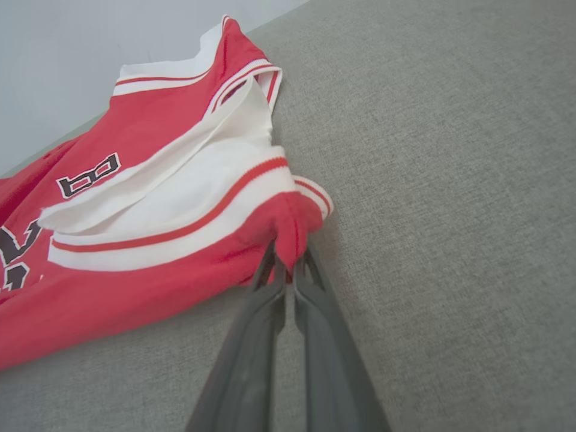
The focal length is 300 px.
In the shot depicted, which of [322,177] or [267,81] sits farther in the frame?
[267,81]

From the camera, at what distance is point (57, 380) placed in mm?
155

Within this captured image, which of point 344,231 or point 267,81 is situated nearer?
point 344,231

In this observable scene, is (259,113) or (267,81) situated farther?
(267,81)

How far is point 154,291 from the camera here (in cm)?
14.6

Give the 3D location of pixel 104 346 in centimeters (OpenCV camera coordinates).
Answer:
(-10.0, 7.1, 15.6)

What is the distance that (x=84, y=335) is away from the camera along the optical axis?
6.11 inches

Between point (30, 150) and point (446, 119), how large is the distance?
2.546ft

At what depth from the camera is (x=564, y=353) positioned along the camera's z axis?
8.7cm

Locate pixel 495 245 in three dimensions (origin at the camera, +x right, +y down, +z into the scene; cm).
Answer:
(8.1, 1.1, 11.0)

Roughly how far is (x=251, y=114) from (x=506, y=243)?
16.0 cm

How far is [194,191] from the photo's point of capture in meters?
0.17

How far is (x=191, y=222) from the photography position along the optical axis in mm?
155

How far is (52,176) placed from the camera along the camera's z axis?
27.0 cm

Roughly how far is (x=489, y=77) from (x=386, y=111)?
57 mm

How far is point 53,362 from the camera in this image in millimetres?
164

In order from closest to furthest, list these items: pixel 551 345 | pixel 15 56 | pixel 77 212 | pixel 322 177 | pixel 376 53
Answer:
pixel 551 345 < pixel 322 177 < pixel 77 212 < pixel 376 53 < pixel 15 56

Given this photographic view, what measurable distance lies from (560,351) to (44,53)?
28.77 inches

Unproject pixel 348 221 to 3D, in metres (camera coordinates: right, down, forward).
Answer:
(0.029, 0.003, 0.140)

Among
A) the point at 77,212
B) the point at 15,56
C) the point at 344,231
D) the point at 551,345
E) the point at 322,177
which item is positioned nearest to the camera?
the point at 551,345

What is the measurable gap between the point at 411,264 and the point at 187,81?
25.0 centimetres

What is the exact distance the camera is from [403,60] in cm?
19.4

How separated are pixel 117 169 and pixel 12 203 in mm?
121
